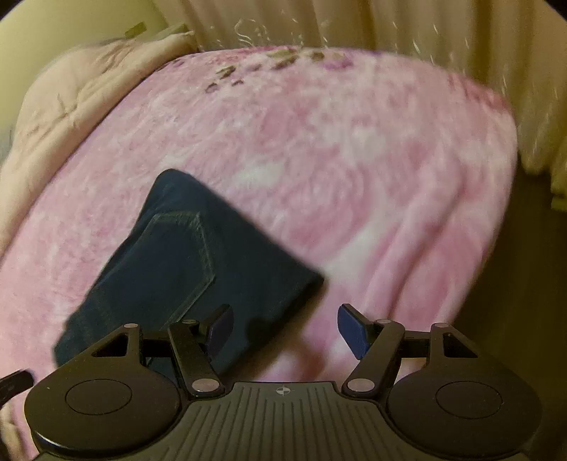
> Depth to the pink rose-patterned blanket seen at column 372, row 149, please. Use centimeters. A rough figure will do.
26 cm
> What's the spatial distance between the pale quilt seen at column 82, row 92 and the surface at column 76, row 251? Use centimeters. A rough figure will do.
89 cm
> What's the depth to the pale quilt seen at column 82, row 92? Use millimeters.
754 mm
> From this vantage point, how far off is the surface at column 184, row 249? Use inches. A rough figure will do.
9 in
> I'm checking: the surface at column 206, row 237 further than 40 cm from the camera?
no
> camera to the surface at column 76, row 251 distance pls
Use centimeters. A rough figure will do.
41 cm
